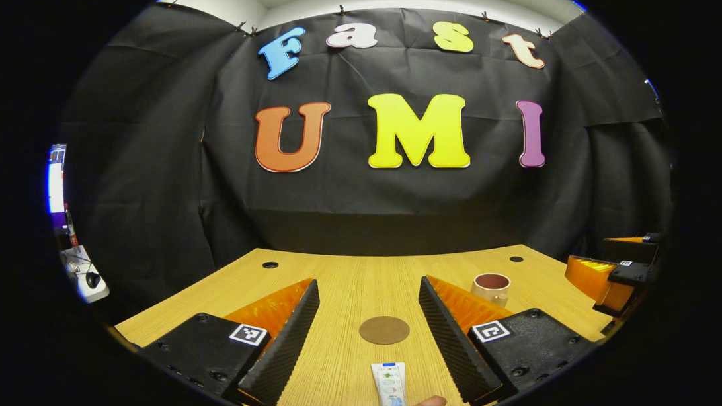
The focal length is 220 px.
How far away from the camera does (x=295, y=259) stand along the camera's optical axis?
0.658 metres

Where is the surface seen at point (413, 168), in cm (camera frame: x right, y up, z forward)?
(17.0, 12.5, 66.0)

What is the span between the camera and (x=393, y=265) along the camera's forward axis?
630mm

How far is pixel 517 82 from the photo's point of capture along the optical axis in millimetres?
551

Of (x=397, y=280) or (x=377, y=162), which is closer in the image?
(x=397, y=280)

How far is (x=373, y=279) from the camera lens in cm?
54.4

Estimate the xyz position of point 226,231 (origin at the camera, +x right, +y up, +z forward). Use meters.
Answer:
(-0.516, -0.128, 0.686)

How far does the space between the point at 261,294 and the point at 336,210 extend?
37.4 cm

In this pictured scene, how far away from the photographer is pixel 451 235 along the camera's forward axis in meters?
0.681

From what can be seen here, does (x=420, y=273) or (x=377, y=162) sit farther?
(x=377, y=162)

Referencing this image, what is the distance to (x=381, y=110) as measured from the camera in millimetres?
655

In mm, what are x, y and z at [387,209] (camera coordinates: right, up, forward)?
(83, -23, 670)

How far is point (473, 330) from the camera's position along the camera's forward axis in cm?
6.8

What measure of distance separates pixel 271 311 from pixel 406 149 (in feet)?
2.152

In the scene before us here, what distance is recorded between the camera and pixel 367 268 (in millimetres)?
612

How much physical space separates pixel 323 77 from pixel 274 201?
0.555 m

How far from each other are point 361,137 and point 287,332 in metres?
0.666

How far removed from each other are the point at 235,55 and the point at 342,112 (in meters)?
0.667

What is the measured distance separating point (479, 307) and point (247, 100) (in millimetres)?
928

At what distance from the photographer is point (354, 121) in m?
0.664

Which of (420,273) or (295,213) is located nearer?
(420,273)
